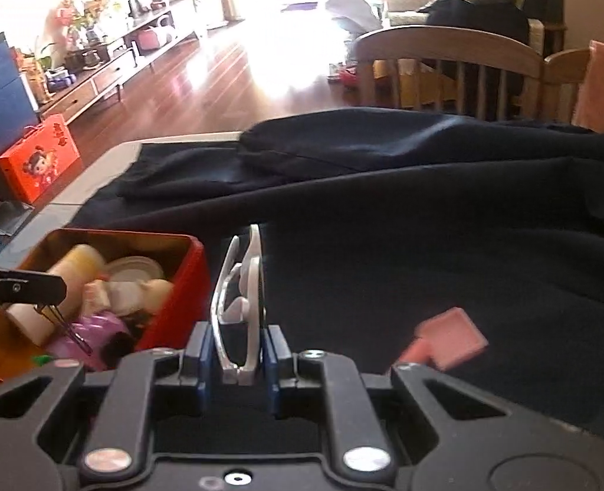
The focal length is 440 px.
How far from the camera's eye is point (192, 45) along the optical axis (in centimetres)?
403.9

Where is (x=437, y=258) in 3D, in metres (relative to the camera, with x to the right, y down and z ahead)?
(0.126, 0.012, 0.396)

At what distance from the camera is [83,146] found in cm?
249.6

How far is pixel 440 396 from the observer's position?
0.083 meters

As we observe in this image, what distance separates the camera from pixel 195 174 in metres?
0.552

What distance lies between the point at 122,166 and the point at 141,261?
288 millimetres

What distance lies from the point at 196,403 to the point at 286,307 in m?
0.287

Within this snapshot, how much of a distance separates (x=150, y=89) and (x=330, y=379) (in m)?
3.602

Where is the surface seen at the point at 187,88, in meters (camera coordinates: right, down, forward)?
(-0.846, -1.198, 3.114)

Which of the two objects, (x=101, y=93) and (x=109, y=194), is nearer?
(x=109, y=194)

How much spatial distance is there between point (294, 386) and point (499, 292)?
0.317 metres

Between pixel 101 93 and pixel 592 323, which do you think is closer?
pixel 592 323

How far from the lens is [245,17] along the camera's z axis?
4348 mm

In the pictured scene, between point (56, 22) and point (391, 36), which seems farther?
point (56, 22)

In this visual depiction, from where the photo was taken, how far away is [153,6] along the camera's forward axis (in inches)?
138.07

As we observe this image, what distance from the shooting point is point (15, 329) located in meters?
0.362

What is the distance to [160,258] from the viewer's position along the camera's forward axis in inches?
15.81
